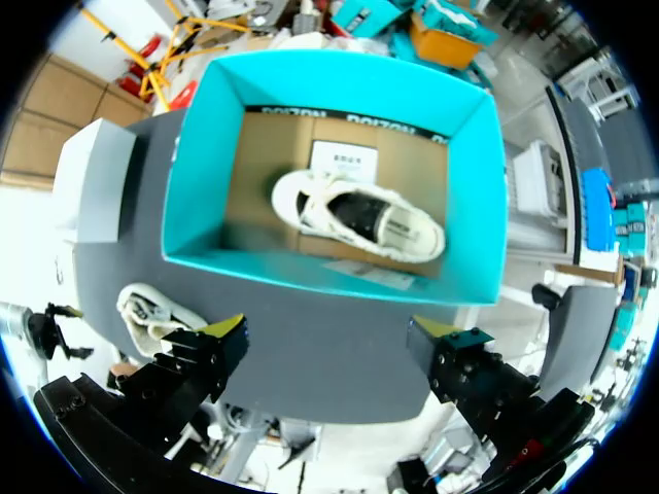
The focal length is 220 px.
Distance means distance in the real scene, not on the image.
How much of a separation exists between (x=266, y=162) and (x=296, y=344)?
32.4cm

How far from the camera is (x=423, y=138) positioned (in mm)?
335

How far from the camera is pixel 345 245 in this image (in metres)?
0.349

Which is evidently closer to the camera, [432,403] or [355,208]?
[355,208]

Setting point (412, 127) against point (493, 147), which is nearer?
point (493, 147)

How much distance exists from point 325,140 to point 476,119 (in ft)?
0.820

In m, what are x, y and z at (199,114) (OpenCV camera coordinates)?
(-0.173, -0.170, 0.213)

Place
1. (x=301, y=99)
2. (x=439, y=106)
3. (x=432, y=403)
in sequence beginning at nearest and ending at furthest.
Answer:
(x=439, y=106) < (x=301, y=99) < (x=432, y=403)

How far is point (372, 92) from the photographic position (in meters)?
0.258

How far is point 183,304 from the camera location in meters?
0.362

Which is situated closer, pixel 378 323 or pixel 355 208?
pixel 355 208

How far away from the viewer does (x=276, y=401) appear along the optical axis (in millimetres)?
365

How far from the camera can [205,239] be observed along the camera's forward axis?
0.965 feet

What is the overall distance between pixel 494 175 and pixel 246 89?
38.5 centimetres

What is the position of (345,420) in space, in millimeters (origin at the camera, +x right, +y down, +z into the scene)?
(34, 391, 365)

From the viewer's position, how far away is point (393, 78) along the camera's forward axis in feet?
0.725

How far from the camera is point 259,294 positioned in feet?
1.173

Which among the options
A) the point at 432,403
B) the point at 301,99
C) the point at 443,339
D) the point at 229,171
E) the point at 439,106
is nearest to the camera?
the point at 443,339

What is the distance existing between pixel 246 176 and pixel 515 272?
0.642 meters

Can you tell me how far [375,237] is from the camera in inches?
10.46

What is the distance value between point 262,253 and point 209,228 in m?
0.094

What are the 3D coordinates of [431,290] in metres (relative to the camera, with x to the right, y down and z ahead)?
(0.122, 0.057, 0.239)

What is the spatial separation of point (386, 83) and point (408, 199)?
189 mm
